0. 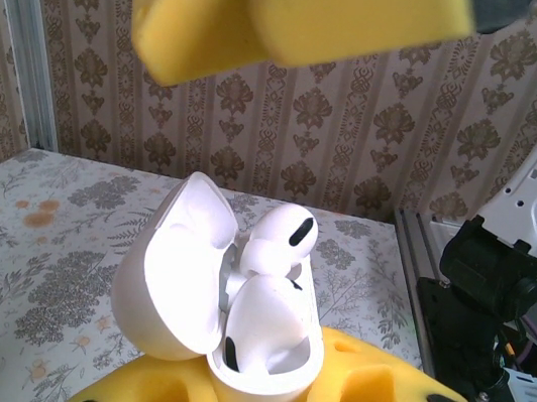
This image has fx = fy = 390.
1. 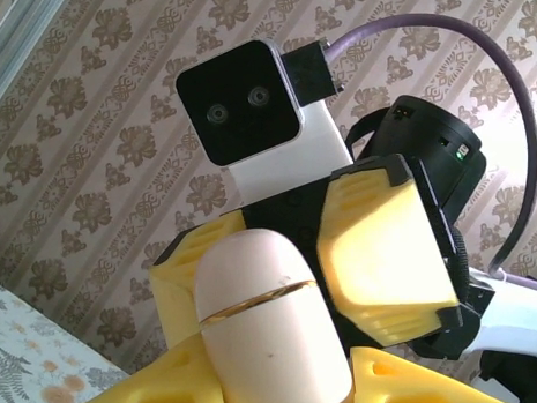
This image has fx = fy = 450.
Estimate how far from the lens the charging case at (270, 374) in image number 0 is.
3.1 inches
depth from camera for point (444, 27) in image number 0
2.9 inches
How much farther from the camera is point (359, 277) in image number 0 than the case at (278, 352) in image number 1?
18.9 inches
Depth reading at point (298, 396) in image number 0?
2.9 inches
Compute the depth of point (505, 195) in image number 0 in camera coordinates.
15.2 inches
